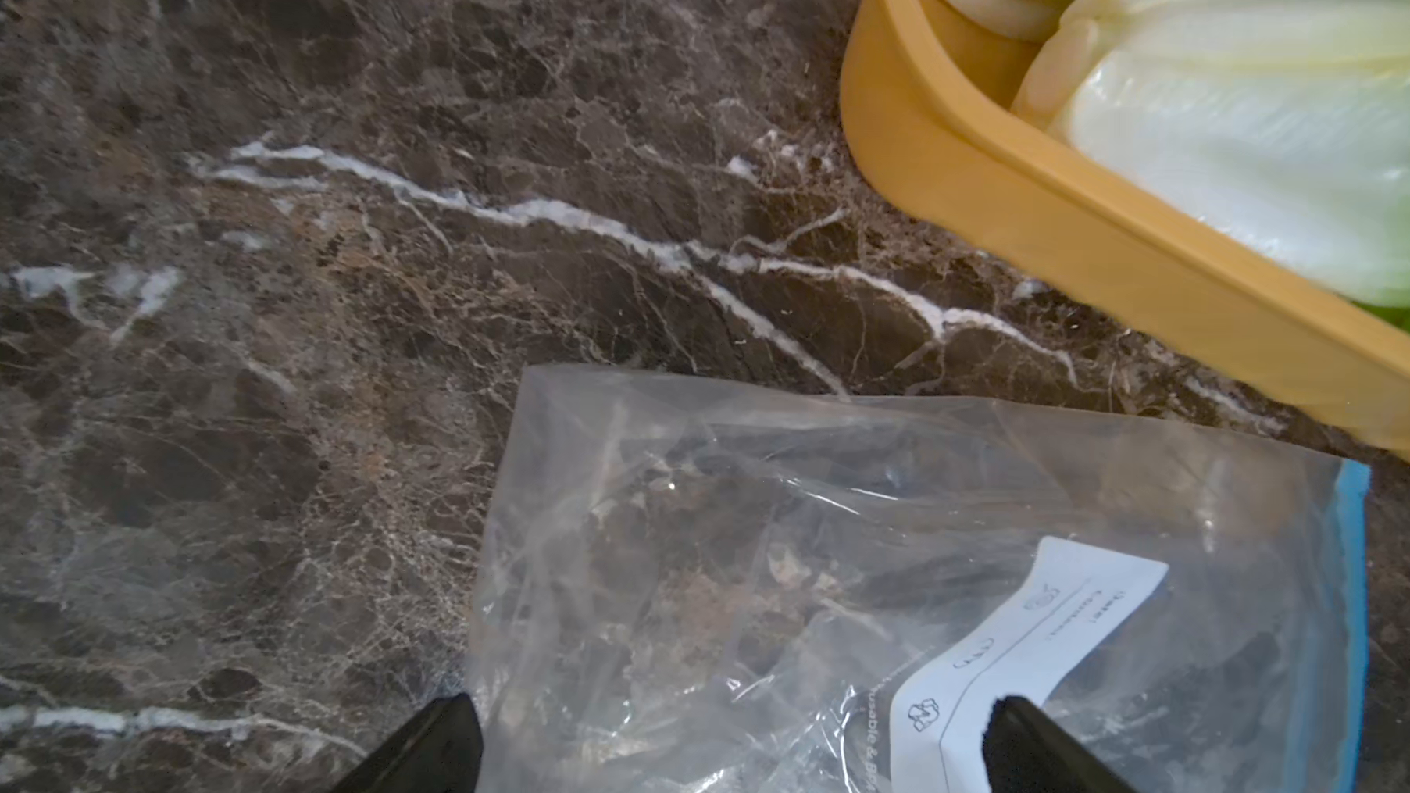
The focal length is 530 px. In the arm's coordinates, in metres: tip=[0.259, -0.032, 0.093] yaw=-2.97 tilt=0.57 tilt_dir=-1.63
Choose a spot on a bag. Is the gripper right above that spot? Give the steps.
Bag: pixel (776, 579)
Where the gripper would land: (691, 610)
Offset right in the image: about 0.030 m
Offset up in the image: about 0.008 m
Image right, in the arm's axes = (cos(yaw), sin(yaw)) = (cos(-2.97), sin(-2.97)) = (-0.985, -0.171)
Image up, in the arm's axes = (-sin(yaw), cos(yaw)) = (0.171, -0.985)
Move = offset right * image right + offset up * image up = 0.030 * (-0.985, -0.171) + 0.008 * (0.171, -0.985) = (-0.028, -0.013) m
New position = tip + move = (0.259, -0.032) + (-0.028, -0.013) = (0.231, -0.045) m
Length of the move = sqrt((-0.028)^2 + (-0.013)^2) = 0.031 m
Lined up (within 0.02 m)? 0.031 >= 0.02, so no
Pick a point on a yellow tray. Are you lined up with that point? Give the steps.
Yellow tray: pixel (969, 169)
Where the gripper would land: (691, 610)
Offset right in the image: about 0.071 m
Offset up in the image: about 0.120 m
Image right, in the arm's axes = (cos(yaw), sin(yaw)) = (cos(-2.97), sin(-2.97)) = (-0.985, -0.171)
Image up, in the arm's axes = (-sin(yaw), cos(yaw)) = (0.171, -0.985)
Move = offset right * image right + offset up * image up = 0.071 * (-0.985, -0.171) + 0.120 * (0.171, -0.985) = (-0.049, -0.130) m
New position = tip + move = (0.259, -0.032) + (-0.049, -0.130) = (0.210, -0.162) m
Length of the move = sqrt((-0.049)^2 + (-0.130)^2) = 0.139 m
Lined up (within 0.02 m)? 0.139 >= 0.02, so no
